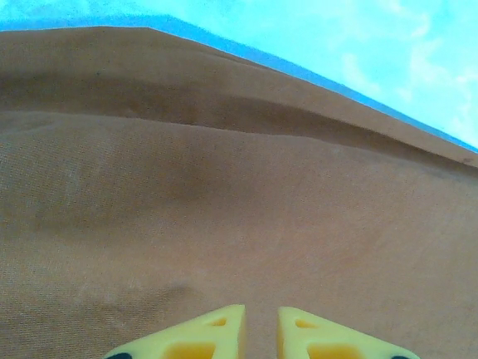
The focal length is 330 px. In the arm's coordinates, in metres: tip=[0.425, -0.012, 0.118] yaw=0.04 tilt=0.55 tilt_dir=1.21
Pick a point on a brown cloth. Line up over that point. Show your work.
Brown cloth: pixel (183, 180)
Spot straight below the gripper: (224, 271)
Offset right in the picture ~ -0.023 m
Offset up in the picture ~ 0.050 m
Picture right, in the arm's axes = (cos(yaw), sin(yaw)) = (cos(0.04), sin(0.04)) = (0.999, 0.040)
Picture up, in the arm's axes = (-sin(yaw), cos(yaw)) = (-0.040, 0.999)
Move = offset right * picture right + offset up * picture up = -0.023 * (0.999, 0.040) + 0.050 * (-0.040, 0.999) = (-0.025, 0.049) m
Target = tip + move = (0.425, -0.012) + (-0.025, 0.049) = (0.400, 0.037) m
Distance to move = sqrt((-0.025)**2 + 0.049**2) = 0.055 m
Lined up already (within 0.02 m)? 0.055 >= 0.02, so no
